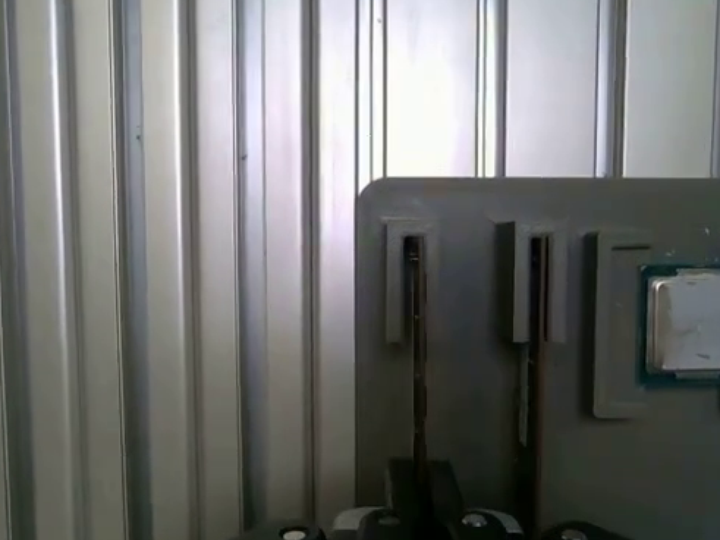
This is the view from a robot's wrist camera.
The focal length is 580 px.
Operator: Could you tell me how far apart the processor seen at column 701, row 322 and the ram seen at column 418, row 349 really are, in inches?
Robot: 3.4
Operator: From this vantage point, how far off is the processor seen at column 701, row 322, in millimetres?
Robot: 170
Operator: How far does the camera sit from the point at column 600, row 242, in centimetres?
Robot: 17.3
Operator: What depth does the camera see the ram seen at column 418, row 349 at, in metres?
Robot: 0.172
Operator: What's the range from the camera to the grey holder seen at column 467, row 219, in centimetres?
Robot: 18.2
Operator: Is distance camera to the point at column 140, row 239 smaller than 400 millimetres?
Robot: yes
